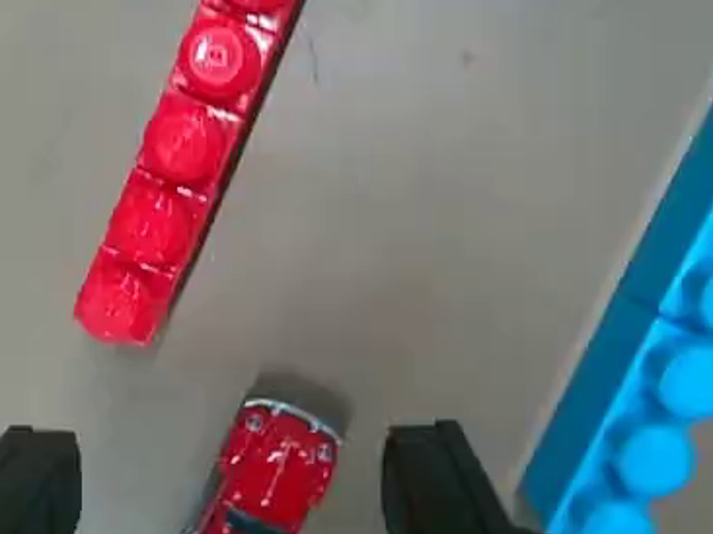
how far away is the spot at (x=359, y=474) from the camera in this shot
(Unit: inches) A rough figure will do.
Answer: 13 inches
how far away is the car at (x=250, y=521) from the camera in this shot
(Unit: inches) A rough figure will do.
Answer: 12 inches
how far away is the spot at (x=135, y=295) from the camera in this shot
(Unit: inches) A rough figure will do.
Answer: 10 inches
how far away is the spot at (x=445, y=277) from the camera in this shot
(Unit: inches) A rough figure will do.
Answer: 13 inches
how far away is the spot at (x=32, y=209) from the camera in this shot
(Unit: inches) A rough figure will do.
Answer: 12 inches
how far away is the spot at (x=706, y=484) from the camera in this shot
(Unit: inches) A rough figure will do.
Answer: 14 inches
